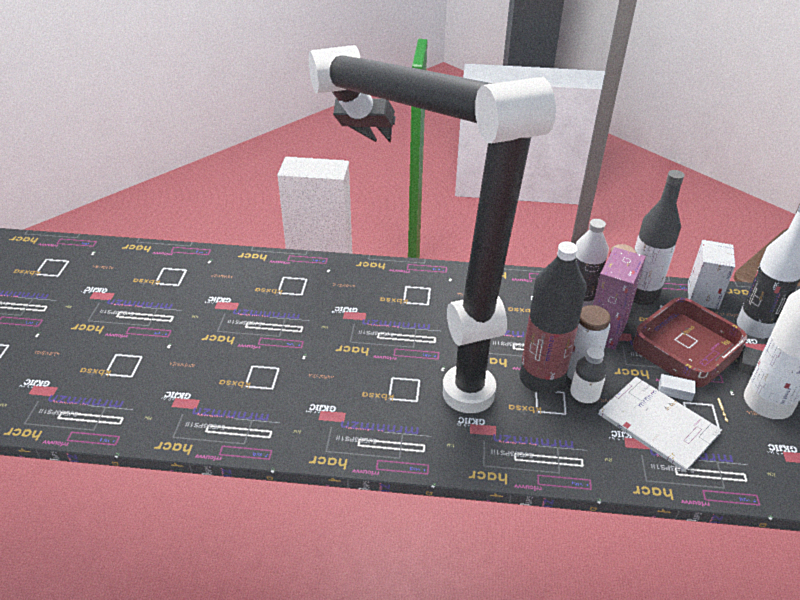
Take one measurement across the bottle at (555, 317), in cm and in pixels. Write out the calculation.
Physical span ~ 8.4 cm
Edge pixels: (530, 313), (578, 322)
Span in the image = sqrt((578 - 530)**2 + (322 - 313)**2) = 49 px
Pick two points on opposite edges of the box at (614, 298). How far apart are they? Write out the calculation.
Physical span ~ 7.1 cm
Edge pixels: (596, 293), (632, 303)
Span in the image = sqrt((632 - 596)**2 + (303 - 293)**2) = 37 px
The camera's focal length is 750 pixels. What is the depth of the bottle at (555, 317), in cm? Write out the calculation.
Depth = focal length * physical span / span in the image = 750 * 8.4 / 49 = 128.6 cm
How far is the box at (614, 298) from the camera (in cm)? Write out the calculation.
Depth = focal length * physical span / span in the image = 750 * 7.1 / 37 = 143.9 cm
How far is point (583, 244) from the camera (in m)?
1.511
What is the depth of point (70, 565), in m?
2.152
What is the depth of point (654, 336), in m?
1.522
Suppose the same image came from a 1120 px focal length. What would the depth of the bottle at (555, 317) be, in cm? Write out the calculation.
Depth = focal length * physical span / span in the image = 1120 * 8.4 / 49 = 192.0 cm
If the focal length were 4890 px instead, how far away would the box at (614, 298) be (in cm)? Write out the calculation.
Depth = focal length * physical span / span in the image = 4890 * 7.1 / 37 = 938.4 cm
